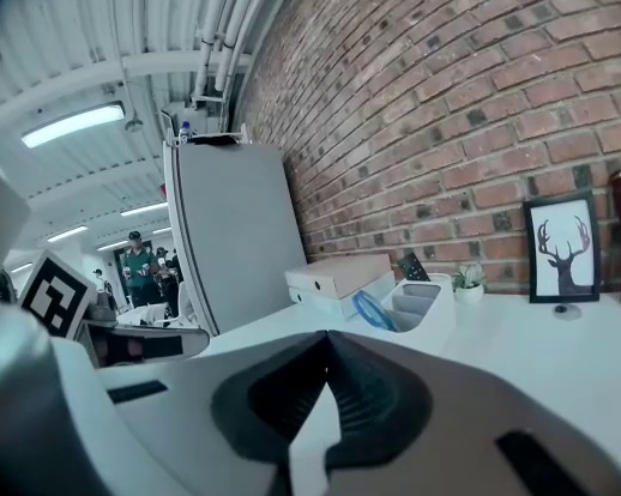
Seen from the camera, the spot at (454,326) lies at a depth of 26.7 centimetres.
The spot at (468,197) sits 32.0 centimetres from the camera.
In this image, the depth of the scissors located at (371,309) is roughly 25.2 centimetres.
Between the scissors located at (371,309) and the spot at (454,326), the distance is 19.1 centimetres.
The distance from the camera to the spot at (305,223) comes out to 98.7 centimetres.
